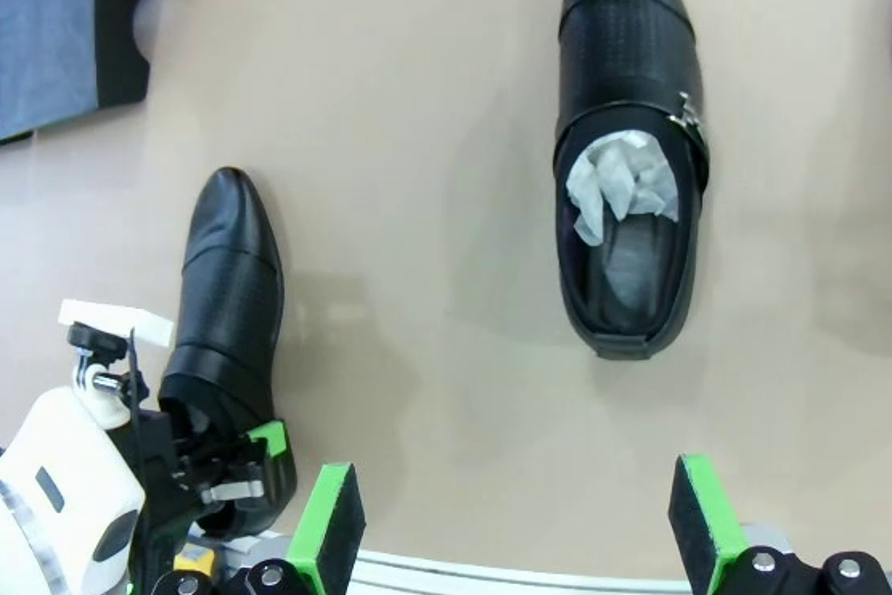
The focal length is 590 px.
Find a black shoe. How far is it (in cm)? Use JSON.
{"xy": [630, 73], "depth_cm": 28.1}
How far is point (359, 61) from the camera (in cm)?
39.6
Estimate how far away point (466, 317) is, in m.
0.392
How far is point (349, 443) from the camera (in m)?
0.424
